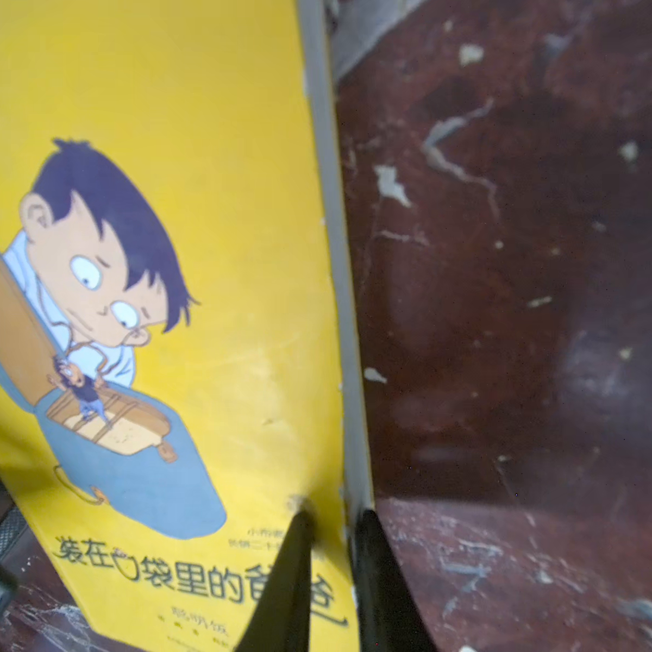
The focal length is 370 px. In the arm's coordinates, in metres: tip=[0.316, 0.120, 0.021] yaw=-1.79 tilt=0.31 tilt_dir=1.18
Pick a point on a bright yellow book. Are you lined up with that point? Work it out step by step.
Bright yellow book: pixel (78, 161)
Going straight down, the gripper lands at: (334, 529)
Offset right in the image ~ -0.053 m
Offset up in the image ~ 0.081 m
Image right, in the arm's axes = (cos(yaw), sin(yaw)) = (cos(-1.79), sin(-1.79)) = (-0.217, -0.976)
Image up, in the arm's axes = (-sin(yaw), cos(yaw)) = (0.976, -0.217)
Move = offset right * image right + offset up * image up = -0.053 * (-0.217, -0.976) + 0.081 * (0.976, -0.217) = (0.091, 0.034) m
Goal = tip + move = (0.316, 0.120) + (0.091, 0.034) = (0.407, 0.154) m
Length of the move = sqrt(0.091**2 + 0.034**2) = 0.097 m
Lined up (within 0.02 m)? 0.097 >= 0.02, so no
